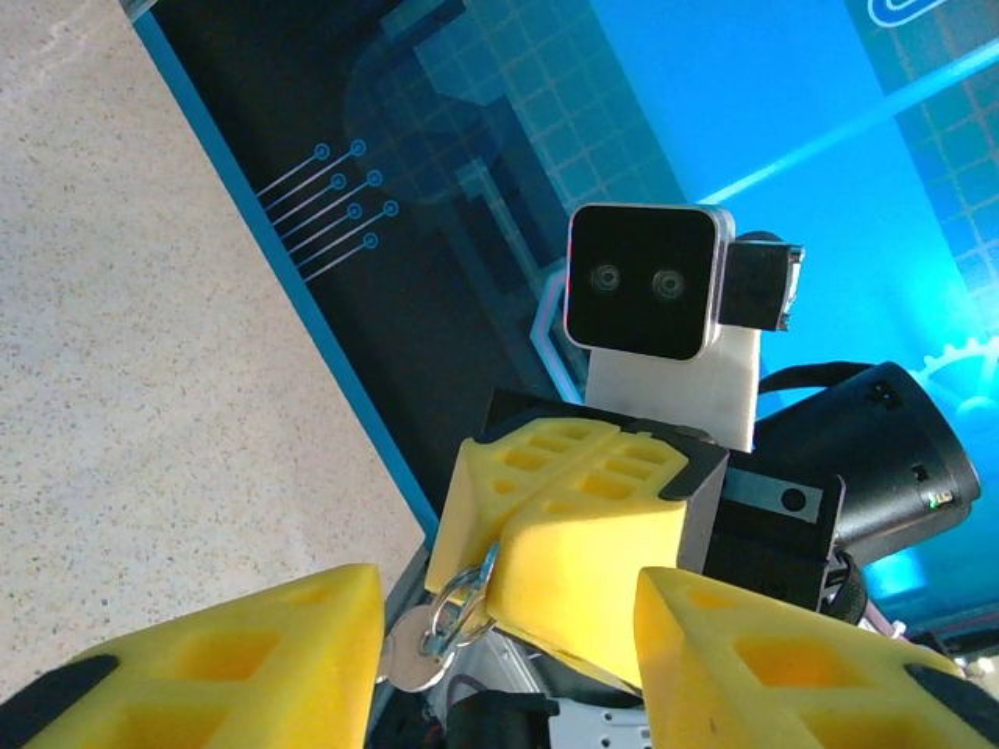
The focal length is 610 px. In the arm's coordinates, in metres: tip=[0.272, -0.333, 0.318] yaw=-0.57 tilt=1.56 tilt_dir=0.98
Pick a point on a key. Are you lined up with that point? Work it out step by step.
Key: pixel (408, 667)
Going straight down, the gripper lands at: (482, 606)
Offset right in the image ≈ 0.005 m, ignoring height (the point only appears left of the landing spot because of the viewpoint)
Offset up in the image ≈ 0.000 m
Image right, in the arm's axes = (cos(yaw), sin(yaw)) = (cos(-0.57), sin(-0.57)) = (0.842, -0.540)
Image up, in the arm's axes = (-sin(yaw), cos(yaw)) = (0.540, 0.842)
Move = offset right × image right + offset up × image up = 0.005 × (0.842, -0.540) + 0.000 × (0.540, 0.842) = (0.004, -0.003) m
Target = tip + move = (0.272, -0.333) + (0.004, -0.003) = (0.276, -0.336) m
Distance to move = √(0.004² + (-0.003)²) = 0.005 m
Lined up (within 0.02 m)? 0.005 < 0.02, so yes
